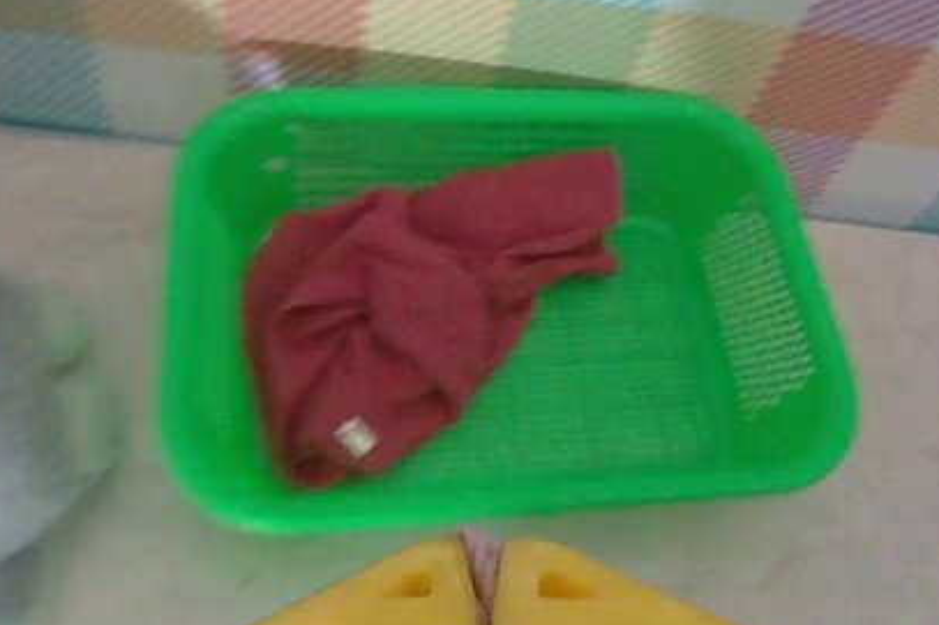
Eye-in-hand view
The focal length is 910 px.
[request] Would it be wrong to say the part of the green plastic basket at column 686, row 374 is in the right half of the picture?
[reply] no
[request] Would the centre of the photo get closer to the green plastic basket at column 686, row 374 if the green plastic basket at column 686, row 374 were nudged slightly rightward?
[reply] no
